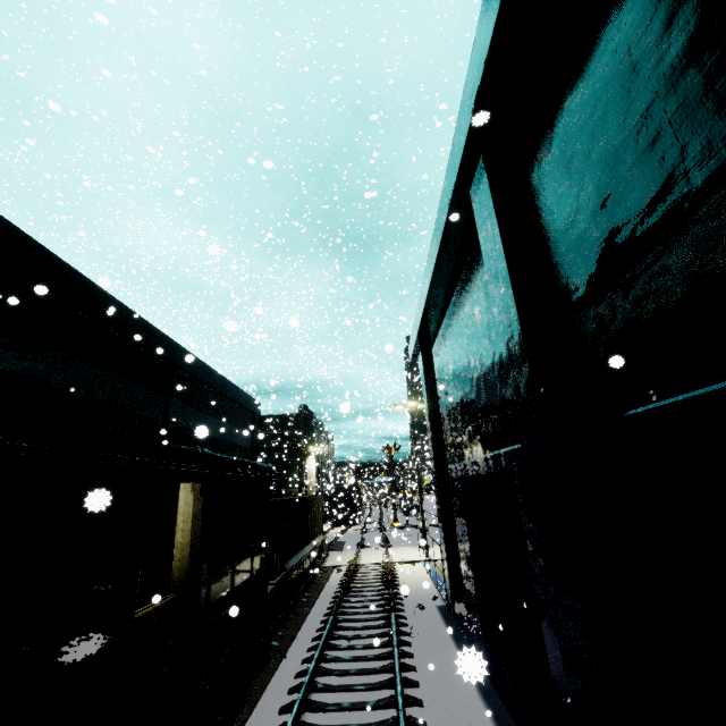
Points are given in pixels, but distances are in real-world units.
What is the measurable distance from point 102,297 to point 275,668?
12.1 metres

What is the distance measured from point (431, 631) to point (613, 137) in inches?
532

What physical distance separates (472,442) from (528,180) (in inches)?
264

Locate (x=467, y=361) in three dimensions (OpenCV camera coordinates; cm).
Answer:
(299, -5, 1033)

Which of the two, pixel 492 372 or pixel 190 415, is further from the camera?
pixel 190 415

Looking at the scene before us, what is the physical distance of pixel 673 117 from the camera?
317 cm

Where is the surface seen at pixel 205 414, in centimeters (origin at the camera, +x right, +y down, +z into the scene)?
(-820, 269, 1894)

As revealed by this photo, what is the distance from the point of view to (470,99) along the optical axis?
5.91m

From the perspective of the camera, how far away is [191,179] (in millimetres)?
8648

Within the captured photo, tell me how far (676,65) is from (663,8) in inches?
23.0

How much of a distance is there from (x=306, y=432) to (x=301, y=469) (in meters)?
6.68

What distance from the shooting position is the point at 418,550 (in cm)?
2541

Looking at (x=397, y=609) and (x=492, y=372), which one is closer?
(x=492, y=372)

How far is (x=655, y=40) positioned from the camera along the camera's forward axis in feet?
10.8

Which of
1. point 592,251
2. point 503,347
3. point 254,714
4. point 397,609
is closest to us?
point 592,251

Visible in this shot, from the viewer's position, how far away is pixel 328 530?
41750 mm

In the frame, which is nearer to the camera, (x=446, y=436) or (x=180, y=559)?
(x=180, y=559)

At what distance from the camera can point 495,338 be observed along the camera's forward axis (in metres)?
7.99

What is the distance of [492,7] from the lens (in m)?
4.74

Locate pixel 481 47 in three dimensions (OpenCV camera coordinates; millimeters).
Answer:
(1712, -4562, 5242)

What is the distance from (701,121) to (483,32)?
3648mm

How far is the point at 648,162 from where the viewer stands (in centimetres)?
348

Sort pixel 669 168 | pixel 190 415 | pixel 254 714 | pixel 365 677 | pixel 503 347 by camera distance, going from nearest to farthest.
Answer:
1. pixel 669 168
2. pixel 503 347
3. pixel 254 714
4. pixel 365 677
5. pixel 190 415
